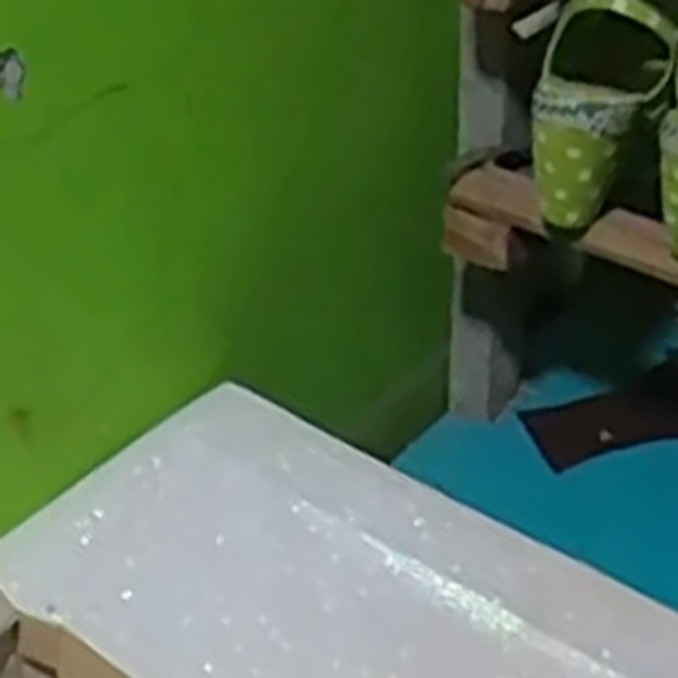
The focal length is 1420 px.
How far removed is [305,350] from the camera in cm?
109.7

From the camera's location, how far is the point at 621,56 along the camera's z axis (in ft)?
3.087

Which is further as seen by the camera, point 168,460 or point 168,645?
point 168,460

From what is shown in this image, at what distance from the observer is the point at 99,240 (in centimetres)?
80.3

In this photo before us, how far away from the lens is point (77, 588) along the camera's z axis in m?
0.778

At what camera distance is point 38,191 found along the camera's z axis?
2.446 feet

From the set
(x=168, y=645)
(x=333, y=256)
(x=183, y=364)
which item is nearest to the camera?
(x=168, y=645)

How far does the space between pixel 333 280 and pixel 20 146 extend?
37.4 cm

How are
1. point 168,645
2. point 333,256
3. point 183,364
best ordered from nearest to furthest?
point 168,645 → point 183,364 → point 333,256

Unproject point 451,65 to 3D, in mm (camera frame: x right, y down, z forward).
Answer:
(83, -202, 1041)

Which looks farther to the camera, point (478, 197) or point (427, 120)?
point (427, 120)

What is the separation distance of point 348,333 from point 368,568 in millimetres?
333

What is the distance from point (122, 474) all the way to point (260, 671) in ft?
0.545

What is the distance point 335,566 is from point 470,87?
36.7 cm

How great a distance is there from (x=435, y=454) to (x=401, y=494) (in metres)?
0.274

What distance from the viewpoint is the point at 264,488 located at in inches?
32.90

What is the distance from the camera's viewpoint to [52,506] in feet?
2.716

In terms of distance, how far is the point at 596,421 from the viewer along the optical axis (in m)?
1.103

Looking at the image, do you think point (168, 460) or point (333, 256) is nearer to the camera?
point (168, 460)

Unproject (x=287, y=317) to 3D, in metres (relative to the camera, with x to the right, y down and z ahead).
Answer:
(-0.038, -0.016, 1.043)

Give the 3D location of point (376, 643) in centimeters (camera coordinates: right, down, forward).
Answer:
(1.9, 15.9, 75.1)

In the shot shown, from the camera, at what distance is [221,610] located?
2.540 ft

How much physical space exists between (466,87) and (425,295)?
8.37 inches
